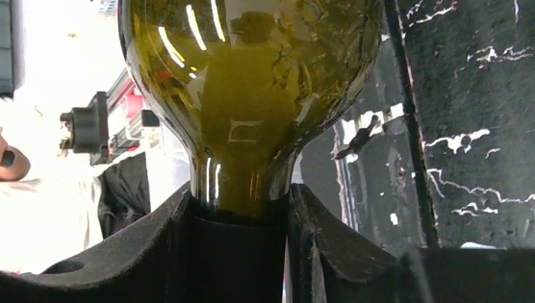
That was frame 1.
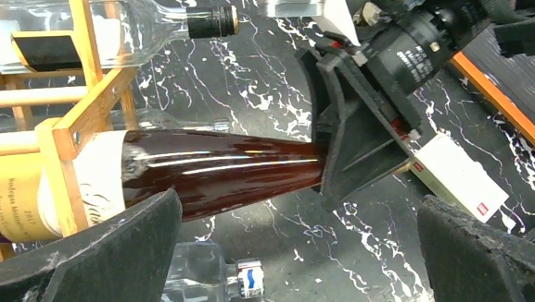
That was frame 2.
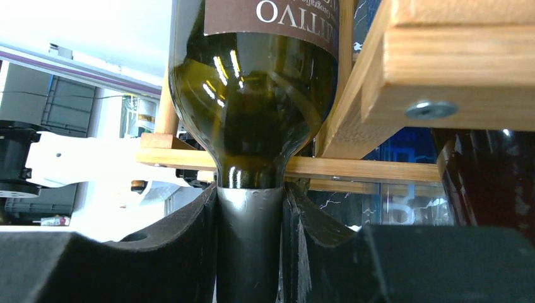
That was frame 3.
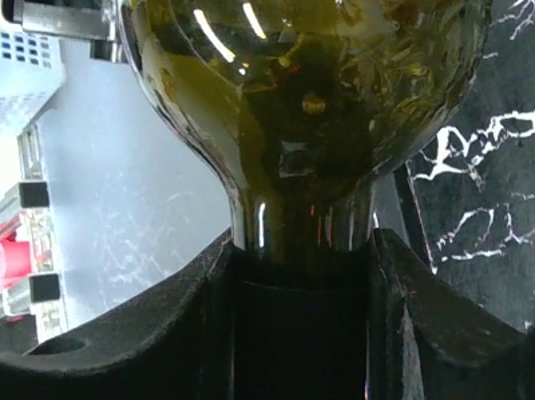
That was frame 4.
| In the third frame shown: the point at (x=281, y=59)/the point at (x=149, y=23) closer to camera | point at (x=281, y=59) |
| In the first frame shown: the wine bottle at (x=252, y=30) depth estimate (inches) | 3.8 |
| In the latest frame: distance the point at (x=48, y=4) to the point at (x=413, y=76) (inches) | 8.1 |
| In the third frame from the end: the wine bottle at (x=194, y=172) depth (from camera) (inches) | 11.5 |
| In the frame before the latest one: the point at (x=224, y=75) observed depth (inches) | 3.8 |
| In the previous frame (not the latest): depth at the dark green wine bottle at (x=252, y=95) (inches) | 3.8 |
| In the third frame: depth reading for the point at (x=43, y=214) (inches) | 68.5 |
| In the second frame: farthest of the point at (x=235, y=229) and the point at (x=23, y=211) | point at (x=235, y=229) |
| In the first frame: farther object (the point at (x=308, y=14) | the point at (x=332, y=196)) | point at (x=332, y=196) |
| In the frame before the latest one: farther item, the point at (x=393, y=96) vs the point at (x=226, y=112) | point at (x=226, y=112) |
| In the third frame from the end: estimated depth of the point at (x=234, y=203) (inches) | 12.1 |
